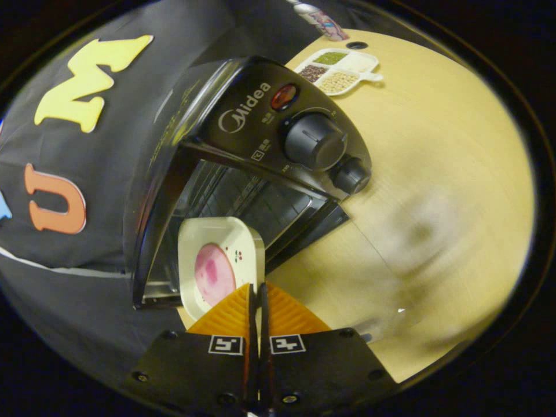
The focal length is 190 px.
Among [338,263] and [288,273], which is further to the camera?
[288,273]

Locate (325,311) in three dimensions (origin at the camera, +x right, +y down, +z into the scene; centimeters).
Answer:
(7.1, 15.8, 21.6)

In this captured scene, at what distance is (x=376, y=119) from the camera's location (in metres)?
0.208

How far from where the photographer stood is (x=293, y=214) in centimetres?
21.8

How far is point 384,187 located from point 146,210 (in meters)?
0.237

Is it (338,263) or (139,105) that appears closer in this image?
(338,263)

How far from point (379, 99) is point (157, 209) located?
1.024 ft

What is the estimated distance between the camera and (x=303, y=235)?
22.9 centimetres

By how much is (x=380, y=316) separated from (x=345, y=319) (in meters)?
0.049

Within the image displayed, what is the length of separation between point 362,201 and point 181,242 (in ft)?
0.781

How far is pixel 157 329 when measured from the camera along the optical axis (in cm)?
53.7

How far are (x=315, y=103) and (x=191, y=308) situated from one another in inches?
10.80

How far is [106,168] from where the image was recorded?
35.0cm

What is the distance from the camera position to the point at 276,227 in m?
0.233

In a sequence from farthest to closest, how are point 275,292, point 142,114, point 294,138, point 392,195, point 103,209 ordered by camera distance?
point 103,209, point 142,114, point 392,195, point 275,292, point 294,138

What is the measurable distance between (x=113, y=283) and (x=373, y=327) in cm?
93.0

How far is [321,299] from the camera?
0.738ft

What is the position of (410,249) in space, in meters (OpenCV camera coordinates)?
(0.154, 0.050, 0.169)

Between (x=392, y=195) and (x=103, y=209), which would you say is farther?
(x=103, y=209)

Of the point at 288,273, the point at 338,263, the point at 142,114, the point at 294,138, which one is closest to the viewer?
the point at 294,138

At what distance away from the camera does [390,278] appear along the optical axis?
0.177m

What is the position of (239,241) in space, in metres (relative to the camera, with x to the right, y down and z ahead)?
(-0.034, 0.034, 0.163)

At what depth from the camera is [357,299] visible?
0.195 m
